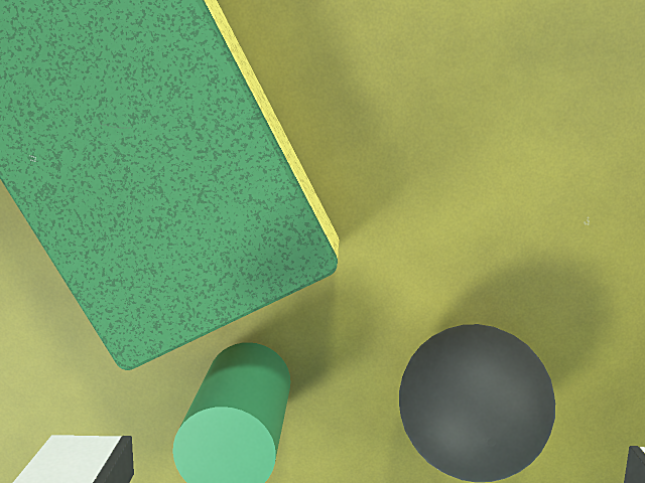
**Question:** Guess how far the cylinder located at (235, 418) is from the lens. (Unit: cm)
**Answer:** 16.0 centimeters

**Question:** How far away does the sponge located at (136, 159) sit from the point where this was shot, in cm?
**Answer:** 15.9 centimeters

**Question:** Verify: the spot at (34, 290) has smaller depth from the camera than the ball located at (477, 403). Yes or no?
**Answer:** no

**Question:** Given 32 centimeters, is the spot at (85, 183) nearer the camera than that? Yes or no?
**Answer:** yes

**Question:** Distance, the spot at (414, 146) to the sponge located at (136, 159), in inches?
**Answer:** 3.0 inches

